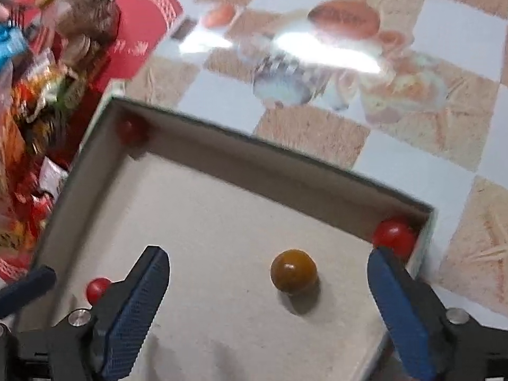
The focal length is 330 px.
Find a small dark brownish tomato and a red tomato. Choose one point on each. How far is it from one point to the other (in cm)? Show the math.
Small dark brownish tomato: pixel (291, 273), depth: about 14.5 cm
Red tomato: pixel (394, 234), depth: about 13.8 cm
Offset in the image plane: about 5.0 cm
Depth offset = 14.5 - 13.8 = 0.7 cm
Straight-line distance = sqrt(offset in the image plane^2 + depth offset^2) = sqrt(5.0^2 + 0.7^2) = 5.0 cm
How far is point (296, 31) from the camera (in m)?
0.220
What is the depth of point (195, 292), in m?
0.173
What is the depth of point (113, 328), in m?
0.071
